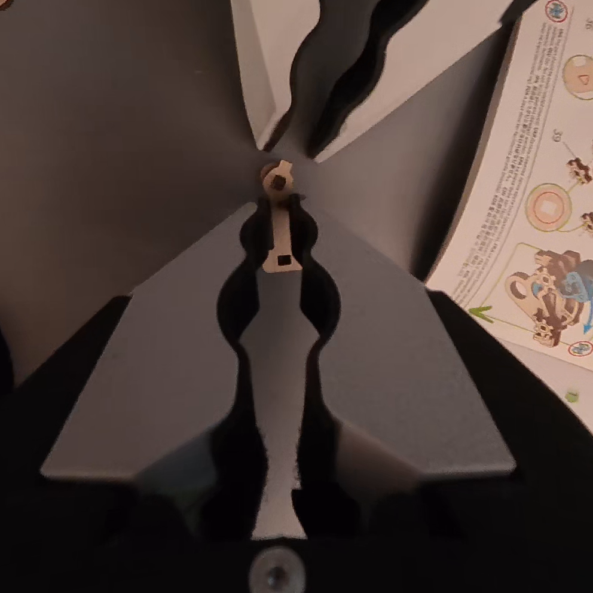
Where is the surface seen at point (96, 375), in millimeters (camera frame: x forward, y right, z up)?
(80, -33, -12)

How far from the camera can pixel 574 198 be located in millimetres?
150

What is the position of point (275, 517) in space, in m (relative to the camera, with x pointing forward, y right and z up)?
(0.176, -0.007, -0.074)

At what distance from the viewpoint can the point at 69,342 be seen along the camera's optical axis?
85 millimetres

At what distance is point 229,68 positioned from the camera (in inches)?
5.82

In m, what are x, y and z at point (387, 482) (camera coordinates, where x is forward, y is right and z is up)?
(0.069, 0.012, -0.025)

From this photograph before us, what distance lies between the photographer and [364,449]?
0.070 metres

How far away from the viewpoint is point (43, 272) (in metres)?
0.154

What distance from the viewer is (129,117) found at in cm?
14.8

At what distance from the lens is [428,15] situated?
0.339ft

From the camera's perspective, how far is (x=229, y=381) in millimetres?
79

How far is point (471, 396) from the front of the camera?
7.8cm
